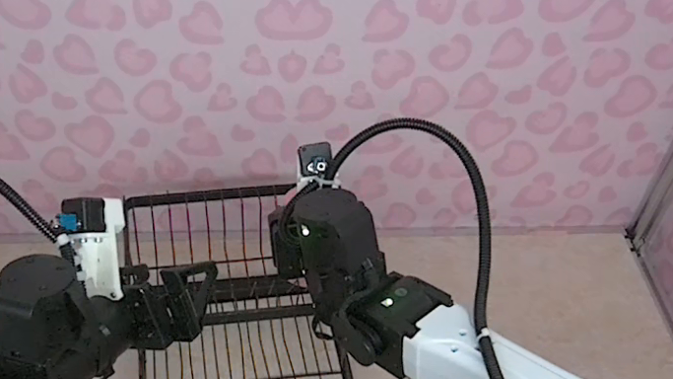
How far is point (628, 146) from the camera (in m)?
1.141
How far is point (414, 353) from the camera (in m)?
0.614
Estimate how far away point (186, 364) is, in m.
1.038
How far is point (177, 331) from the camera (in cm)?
66.8
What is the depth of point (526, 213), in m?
1.246
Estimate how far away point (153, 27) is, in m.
0.984
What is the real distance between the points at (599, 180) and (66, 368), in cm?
95.7
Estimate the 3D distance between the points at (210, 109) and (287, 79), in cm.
12.0
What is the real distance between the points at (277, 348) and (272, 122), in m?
0.336
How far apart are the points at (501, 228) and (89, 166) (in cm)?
69.8
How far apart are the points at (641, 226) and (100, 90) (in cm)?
90.5
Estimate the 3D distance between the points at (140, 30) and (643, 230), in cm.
88.0
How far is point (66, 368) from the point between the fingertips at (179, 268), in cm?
18.6
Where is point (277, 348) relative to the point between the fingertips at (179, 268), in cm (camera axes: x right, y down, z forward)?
10.9, 10.2, 31.3
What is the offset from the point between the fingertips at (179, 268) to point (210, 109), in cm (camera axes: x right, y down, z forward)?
1.2, -24.7, 33.7
